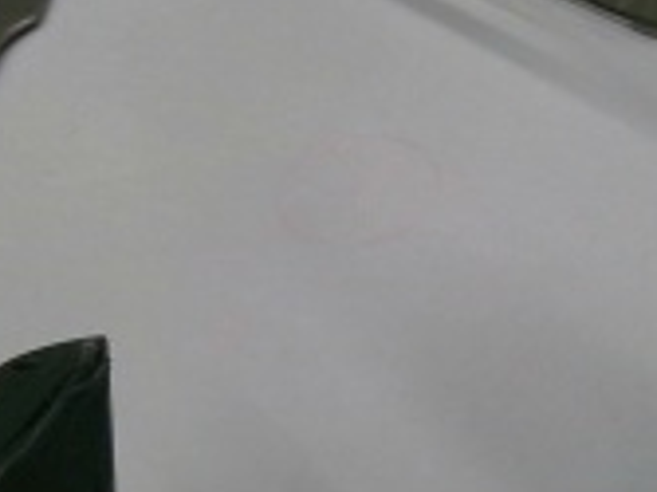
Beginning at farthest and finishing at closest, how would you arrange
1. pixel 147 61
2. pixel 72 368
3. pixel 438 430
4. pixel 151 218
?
pixel 147 61, pixel 151 218, pixel 438 430, pixel 72 368

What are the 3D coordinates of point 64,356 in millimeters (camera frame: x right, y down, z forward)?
(-27, 11, 87)

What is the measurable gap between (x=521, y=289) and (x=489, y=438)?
1.42 inches

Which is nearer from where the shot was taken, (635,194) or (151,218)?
(635,194)

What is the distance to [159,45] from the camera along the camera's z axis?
26.2cm

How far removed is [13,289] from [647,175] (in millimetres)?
145

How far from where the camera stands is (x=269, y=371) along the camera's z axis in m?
0.168

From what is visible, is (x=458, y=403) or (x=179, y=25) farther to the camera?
(x=179, y=25)

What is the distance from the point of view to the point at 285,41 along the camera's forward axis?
25.3cm

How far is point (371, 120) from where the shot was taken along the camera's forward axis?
22.0 cm

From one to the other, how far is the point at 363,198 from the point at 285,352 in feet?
0.151

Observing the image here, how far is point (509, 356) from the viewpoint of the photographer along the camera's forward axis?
6.33 inches

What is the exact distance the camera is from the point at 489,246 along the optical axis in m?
0.182

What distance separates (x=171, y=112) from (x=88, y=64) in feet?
0.135

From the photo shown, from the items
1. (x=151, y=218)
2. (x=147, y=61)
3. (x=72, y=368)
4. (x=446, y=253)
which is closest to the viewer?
(x=72, y=368)

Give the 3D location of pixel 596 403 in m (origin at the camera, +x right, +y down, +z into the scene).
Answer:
(0.048, 0.028, 0.151)

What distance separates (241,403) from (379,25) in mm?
131

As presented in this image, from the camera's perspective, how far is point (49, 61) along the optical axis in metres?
0.265

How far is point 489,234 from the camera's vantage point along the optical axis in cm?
18.5

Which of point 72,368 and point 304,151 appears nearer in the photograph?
point 72,368

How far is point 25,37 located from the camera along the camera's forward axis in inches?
10.93

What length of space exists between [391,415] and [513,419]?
0.022 metres

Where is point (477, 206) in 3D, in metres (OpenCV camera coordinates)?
(0.033, -0.008, 0.191)
